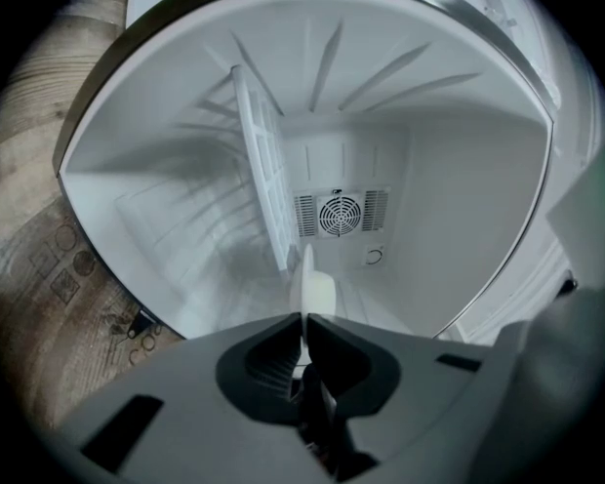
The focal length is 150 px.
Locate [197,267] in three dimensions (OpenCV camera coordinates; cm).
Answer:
(-17.0, 4.2, 21.0)

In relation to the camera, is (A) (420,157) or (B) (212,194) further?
(B) (212,194)

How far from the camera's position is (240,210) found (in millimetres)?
261

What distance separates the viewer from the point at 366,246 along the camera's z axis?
31.6 cm

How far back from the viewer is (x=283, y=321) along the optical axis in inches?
3.66

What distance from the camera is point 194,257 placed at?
205 mm

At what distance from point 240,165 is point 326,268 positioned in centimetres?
28.7

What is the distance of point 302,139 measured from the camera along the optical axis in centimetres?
19.7

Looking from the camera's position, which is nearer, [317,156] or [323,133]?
[323,133]

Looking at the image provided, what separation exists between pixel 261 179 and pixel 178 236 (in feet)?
0.595

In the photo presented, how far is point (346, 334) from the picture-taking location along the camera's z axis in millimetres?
72

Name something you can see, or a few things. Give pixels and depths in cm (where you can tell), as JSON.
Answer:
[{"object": "white wire shelf", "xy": [260, 173]}, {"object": "plate", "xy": [313, 282]}, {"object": "round fan vent", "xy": [338, 216], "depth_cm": 26.1}]

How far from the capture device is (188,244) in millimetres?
194

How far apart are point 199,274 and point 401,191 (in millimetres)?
387

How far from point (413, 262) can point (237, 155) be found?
14.34 inches

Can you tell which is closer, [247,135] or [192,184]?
[247,135]

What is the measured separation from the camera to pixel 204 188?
21.7 cm

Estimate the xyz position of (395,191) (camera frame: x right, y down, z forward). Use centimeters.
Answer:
(17.5, -9.5, 24.1)
